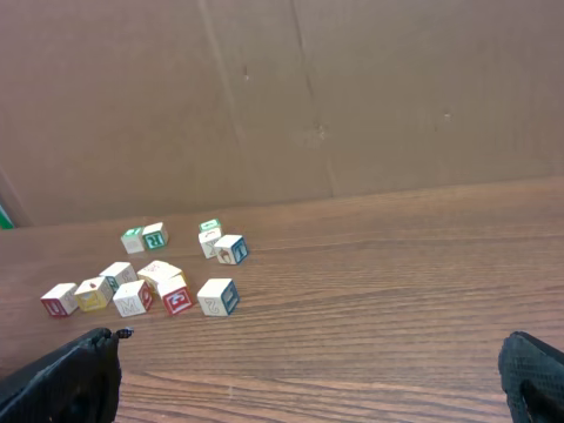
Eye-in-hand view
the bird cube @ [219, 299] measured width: 0.045 m.
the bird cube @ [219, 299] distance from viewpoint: 0.414 m.
